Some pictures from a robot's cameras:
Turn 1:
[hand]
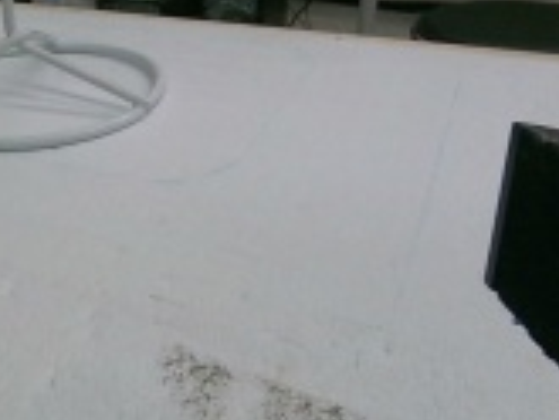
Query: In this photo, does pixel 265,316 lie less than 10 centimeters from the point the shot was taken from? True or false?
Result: False.
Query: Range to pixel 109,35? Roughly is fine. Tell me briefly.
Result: Roughly 44 centimeters from the viewpoint.
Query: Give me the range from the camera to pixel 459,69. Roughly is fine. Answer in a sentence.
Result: The camera is 40 centimeters from pixel 459,69.
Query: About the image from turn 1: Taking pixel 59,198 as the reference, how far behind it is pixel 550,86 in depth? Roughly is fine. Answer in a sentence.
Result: Depth difference is 11 centimeters.
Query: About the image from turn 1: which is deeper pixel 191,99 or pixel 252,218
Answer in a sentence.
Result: That's pixel 191,99.
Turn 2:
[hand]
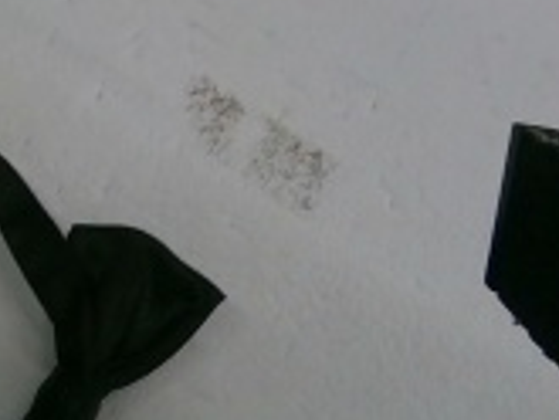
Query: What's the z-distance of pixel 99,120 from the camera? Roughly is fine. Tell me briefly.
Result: Around 22 centimeters.
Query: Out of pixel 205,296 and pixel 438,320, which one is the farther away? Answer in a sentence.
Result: My answer is pixel 438,320.
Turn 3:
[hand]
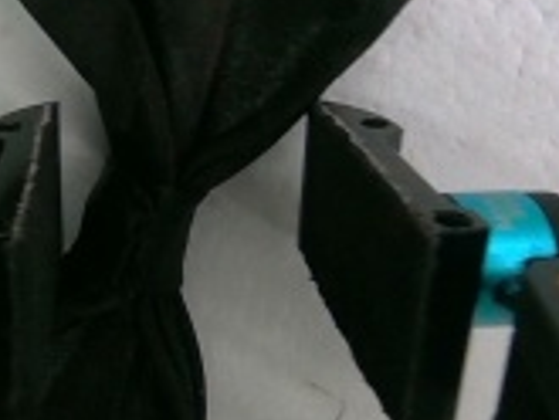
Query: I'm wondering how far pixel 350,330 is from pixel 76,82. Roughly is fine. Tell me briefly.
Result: Roughly 5 centimeters in a straight line.
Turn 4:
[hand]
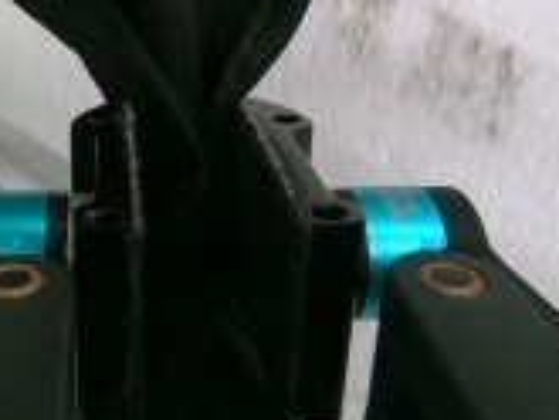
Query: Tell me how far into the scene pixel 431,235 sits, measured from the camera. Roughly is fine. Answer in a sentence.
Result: I'd estimate 9 centimeters.
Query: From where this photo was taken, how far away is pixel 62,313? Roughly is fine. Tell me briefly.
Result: About 6 centimeters from the camera.
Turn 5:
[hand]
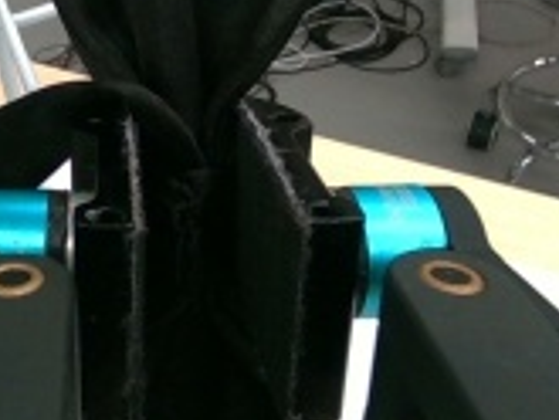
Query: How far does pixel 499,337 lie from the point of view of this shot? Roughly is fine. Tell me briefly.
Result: 7 centimeters, roughly.
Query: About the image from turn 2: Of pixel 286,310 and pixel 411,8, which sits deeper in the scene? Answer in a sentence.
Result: Pixel 411,8 lies farther out.
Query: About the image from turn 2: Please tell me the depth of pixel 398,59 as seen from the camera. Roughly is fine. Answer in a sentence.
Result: I'd say 26 centimeters.
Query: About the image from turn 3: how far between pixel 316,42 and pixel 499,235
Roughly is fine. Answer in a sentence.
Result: I get 3 centimeters.
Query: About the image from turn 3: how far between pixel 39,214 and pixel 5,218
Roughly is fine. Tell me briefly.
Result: Approximately 1 centimeter.
